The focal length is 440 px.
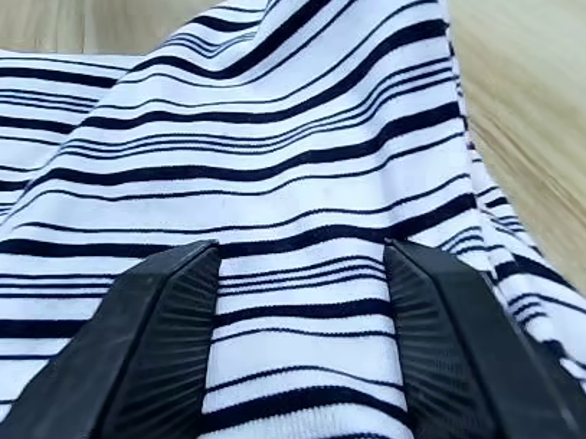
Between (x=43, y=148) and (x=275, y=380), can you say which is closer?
(x=275, y=380)

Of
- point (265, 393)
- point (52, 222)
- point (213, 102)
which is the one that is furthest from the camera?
point (213, 102)

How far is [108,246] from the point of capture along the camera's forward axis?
0.375ft

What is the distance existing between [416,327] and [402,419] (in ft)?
0.054

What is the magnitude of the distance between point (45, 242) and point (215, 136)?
55mm

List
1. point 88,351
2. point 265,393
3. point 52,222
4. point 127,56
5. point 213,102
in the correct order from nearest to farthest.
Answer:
point 88,351 → point 265,393 → point 52,222 → point 213,102 → point 127,56

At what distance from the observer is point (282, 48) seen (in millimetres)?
150

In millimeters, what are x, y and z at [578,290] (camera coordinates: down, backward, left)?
(15, -89, -59)

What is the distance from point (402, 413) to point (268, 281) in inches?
1.60

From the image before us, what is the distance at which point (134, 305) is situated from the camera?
0.233ft

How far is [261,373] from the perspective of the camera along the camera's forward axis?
8.6cm

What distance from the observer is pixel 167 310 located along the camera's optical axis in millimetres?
75

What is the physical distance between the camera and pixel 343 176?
114 mm

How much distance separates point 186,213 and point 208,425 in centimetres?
5.6

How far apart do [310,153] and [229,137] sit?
0.028 meters

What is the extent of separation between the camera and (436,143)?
108 millimetres

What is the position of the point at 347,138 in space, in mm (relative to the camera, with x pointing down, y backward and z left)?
(-22, -122, -15)

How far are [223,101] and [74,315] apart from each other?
0.267 feet

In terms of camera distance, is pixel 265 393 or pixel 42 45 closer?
pixel 265 393

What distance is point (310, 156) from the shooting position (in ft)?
0.397

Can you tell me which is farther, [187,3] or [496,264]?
[187,3]

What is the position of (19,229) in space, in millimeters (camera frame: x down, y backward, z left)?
(3, -119, 72)

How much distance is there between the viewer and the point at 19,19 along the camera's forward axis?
0.267 metres
